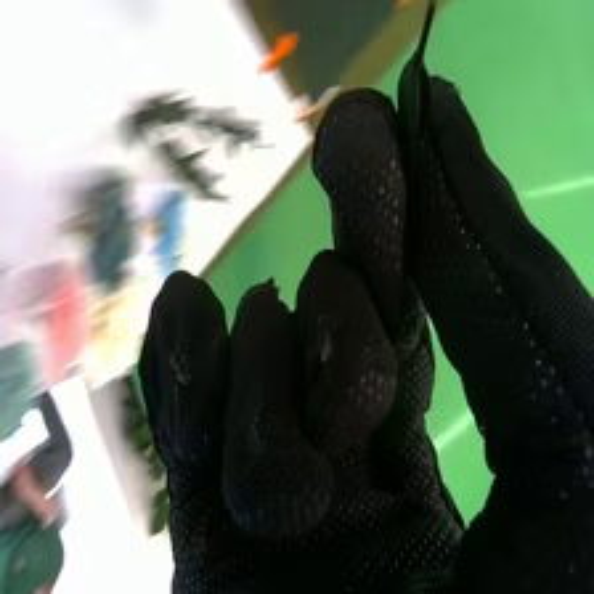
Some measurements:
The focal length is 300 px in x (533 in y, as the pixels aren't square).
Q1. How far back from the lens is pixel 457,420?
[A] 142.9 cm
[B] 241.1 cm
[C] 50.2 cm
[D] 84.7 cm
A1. C

